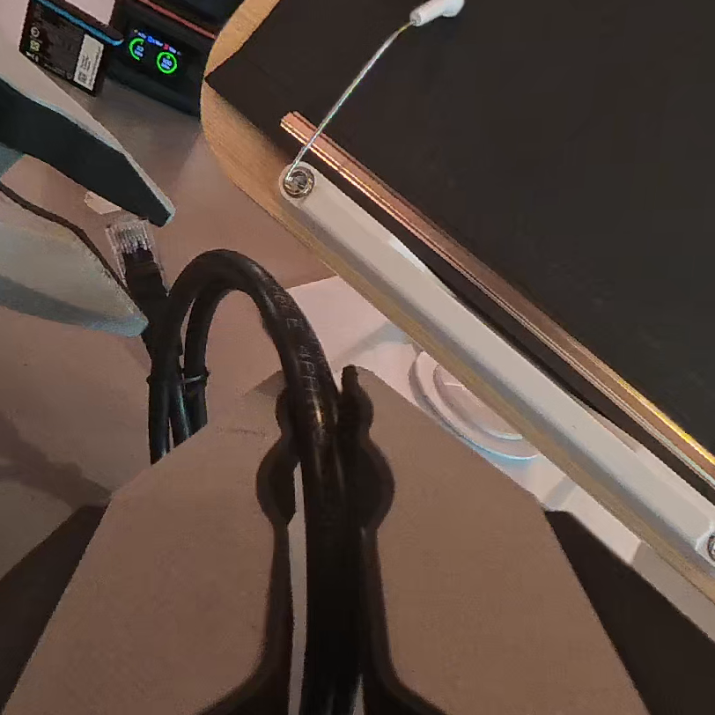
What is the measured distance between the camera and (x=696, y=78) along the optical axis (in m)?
0.268

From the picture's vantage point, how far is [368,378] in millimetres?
127

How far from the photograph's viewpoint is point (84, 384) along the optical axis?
0.868 feet

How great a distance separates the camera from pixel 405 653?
0.236 feet

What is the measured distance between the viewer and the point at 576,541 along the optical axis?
0.090 meters

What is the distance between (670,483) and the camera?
22.9 centimetres

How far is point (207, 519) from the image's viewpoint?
0.090 meters

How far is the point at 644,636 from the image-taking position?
0.076 meters

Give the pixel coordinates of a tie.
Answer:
[182, 378]
